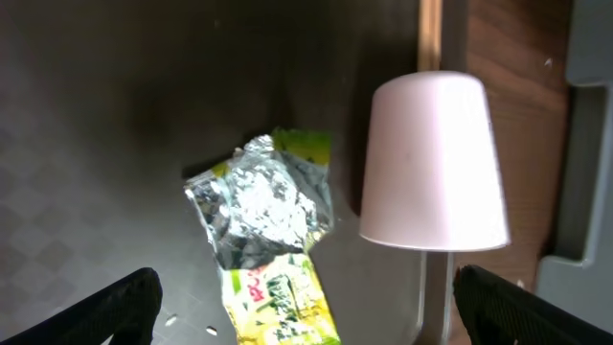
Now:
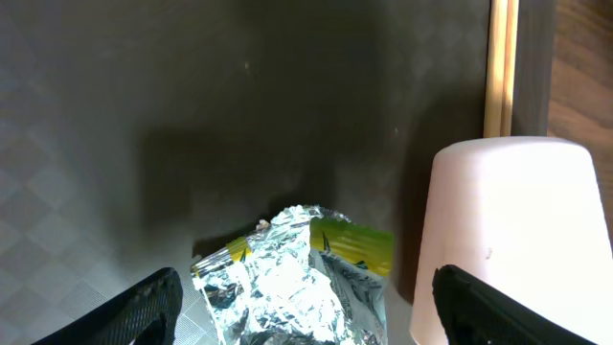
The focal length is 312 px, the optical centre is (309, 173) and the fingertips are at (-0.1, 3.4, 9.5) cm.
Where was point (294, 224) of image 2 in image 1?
[263, 151]
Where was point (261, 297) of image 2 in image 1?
[239, 206]
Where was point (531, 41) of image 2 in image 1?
[454, 3]
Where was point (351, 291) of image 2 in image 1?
[304, 181]
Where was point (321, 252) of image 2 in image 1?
[280, 152]
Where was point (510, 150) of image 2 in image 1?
[424, 82]
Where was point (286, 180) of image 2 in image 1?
[254, 116]
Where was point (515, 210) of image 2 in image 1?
[427, 125]
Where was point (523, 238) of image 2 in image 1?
[432, 145]
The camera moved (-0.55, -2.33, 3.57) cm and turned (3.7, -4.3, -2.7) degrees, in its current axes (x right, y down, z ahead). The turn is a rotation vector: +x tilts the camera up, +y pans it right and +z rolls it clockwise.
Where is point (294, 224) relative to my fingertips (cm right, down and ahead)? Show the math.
In image 1: (263, 151)
Lens distortion: small
Corrected for the turn = (263, 151) rotated by (-3.7, 4.3, 2.7) degrees = (287, 170)
Parallax in y = 170 - 224 = -54 px
Pixels from centre = 170 - 173 = -3 px
Depth = (focal length * move down - pixels from centre * move ahead) / parallax = (312 * (-2.33) - (-3) * 3.57) / (-54) = (-726.96 - (-10.71)) / (-54) = -716.25 / (-54) = 13.3 cm
Right of the camera = (x - centre x) * depth / focal length = (294 - 309) * 13.3 / 312 = -0.6 cm
Down from the camera = (y - centre y) * depth / focal length = (224 - 173) * 13.3 / 312 = 2.2 cm
Offset = (right, down, depth) - fingertips = (-0.6, 2.2, 13.3) - (-0.1, 3.4, 9.5) = (-0.5, -1.2, 3.8) cm
Between the fingers? no
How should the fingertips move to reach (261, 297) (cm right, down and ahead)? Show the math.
In image 1: (239, 206)
Lens distortion: small
Corrected for the turn = (239, 206) rotated by (-3.7, 4.3, 2.7) degrees = (261, 223)
Parallax in y = 223 - 297 = -74 px
Pixels from centre = 223 - 173 = 50 px
Depth = (focal length * move down - pixels from centre * move ahead) / parallax = (312 * (-2.33) - 50 * 3.57) / (-74) = (-726.96 - 178.5) / (-74) = -905.46 / (-74) = 12.2 cm
Right of the camera = (x - centre x) * depth / focal length = (261 - 309) * 12.2 / 312 = -1.9 cm
Down from the camera = (y - centre y) * depth / focal length = (297 - 173) * 12.2 / 312 = 4.8 cm
Offset = (right, down, depth) - fingertips = (-1.9, 4.8, 12.2) - (-0.1, 3.4, 9.5) = (-1.8, 1.4, 2.7) cm
Between the fingers? no
